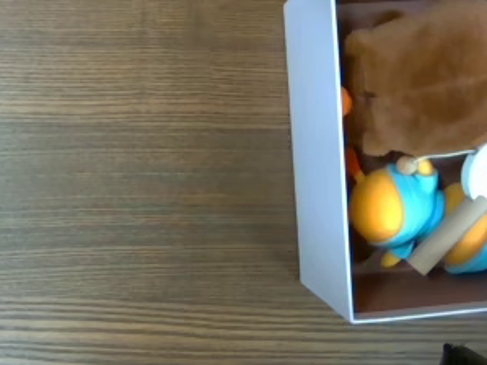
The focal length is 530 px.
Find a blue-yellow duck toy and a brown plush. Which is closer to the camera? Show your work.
Blue-yellow duck toy: pixel (399, 204), depth ≈ 31.5 cm
Brown plush: pixel (435, 67), depth ≈ 28.7 cm
Comparison: 28.7 < 31.5
Answer: brown plush
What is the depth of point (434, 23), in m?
0.288
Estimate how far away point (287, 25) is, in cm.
34.6
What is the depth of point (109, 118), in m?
0.352
